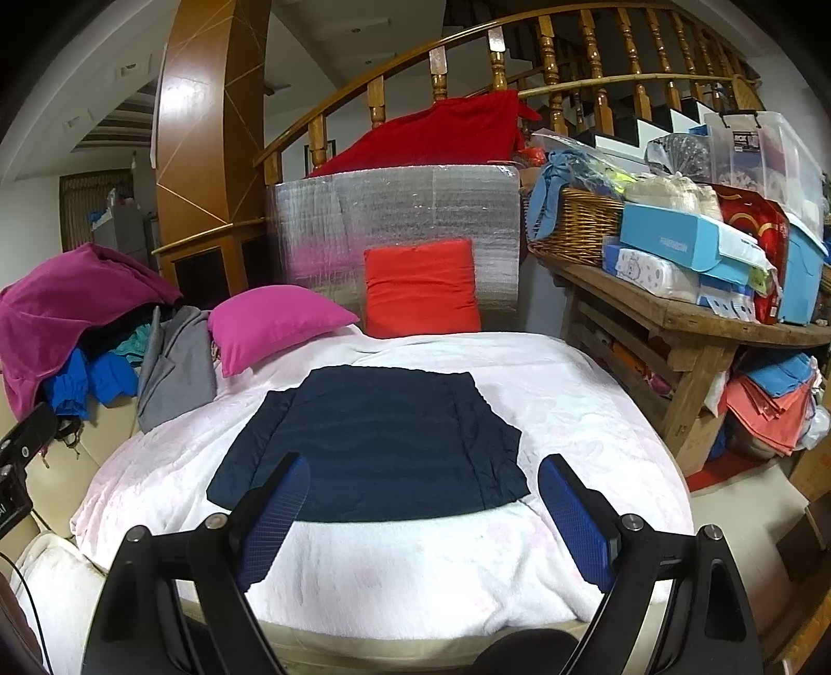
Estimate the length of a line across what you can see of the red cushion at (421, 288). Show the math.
True span ≈ 39.6 cm
Opposite edges: (366, 292), (475, 285)
Span in pixels = √((475 − 366)² + (292 − 285)²) = 109 px
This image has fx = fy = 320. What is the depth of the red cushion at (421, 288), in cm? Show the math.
Distance = focal length × true span / span in pixels = 320 × 39.6 / 109 = 116.3 cm
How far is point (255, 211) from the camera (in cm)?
108.4
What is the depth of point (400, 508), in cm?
41.3
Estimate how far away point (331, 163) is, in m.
1.025
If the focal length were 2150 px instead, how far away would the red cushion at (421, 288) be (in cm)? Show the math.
Distance = focal length × true span / span in pixels = 2150 × 39.6 / 109 = 781.1 cm
